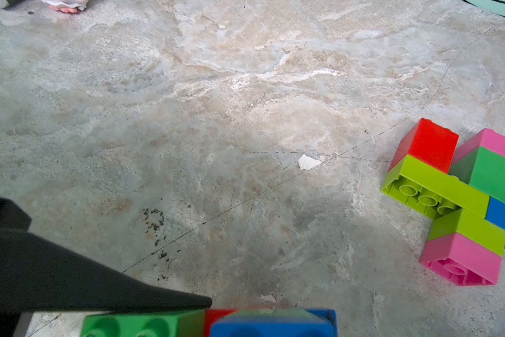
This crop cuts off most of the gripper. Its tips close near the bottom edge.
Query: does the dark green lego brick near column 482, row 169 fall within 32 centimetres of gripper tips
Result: Yes.
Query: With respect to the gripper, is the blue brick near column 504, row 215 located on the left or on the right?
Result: right
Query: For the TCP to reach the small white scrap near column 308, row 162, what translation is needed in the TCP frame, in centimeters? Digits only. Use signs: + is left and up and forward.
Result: (-3.8, 2.1, 14.1)
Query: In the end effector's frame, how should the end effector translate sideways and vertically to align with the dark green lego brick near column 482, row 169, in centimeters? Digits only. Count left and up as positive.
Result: (-17.2, 2.5)
